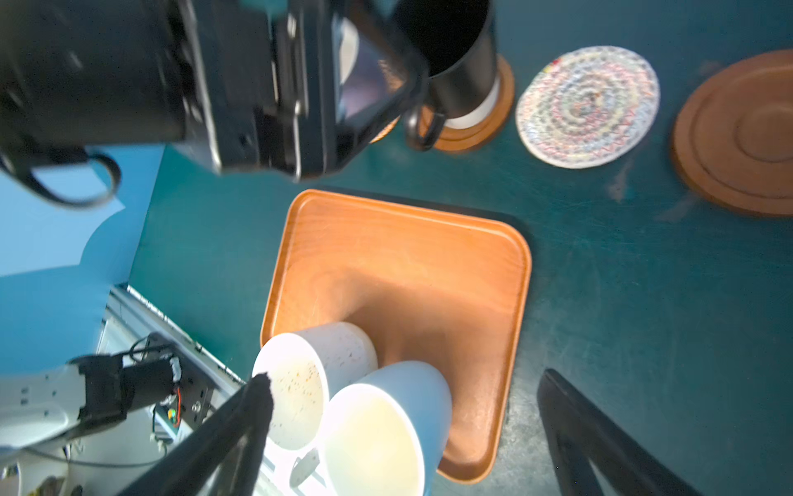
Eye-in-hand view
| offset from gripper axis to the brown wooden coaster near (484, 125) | 0.091m to the right, 0.048m up |
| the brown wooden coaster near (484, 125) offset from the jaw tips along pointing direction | 0.237m |
